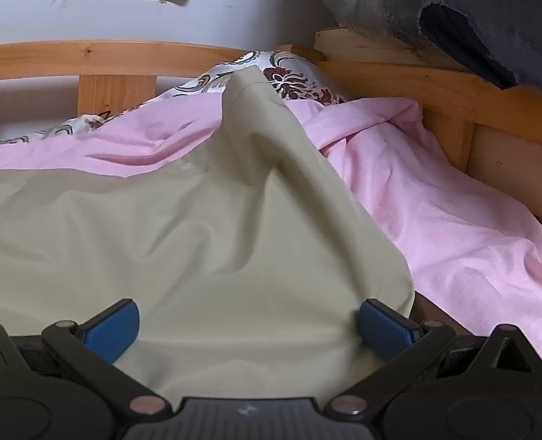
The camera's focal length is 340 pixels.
need distance point column 158, row 156 to point column 70, row 164
(Unit: centimetres) Answer: 8.5
What's the distance to point column 158, row 156 from the camera position? (Unit: centimetres) Answer: 28.0
Depth comparison between point column 465, row 144 and point column 521, row 222: which is farther? Answer: point column 465, row 144
depth of point column 450, row 48
(Unit: centimetres) Answer: 24.6
Checking: how far is point column 70, row 164 from my camera right now? (Unit: centimetres) Answer: 26.9
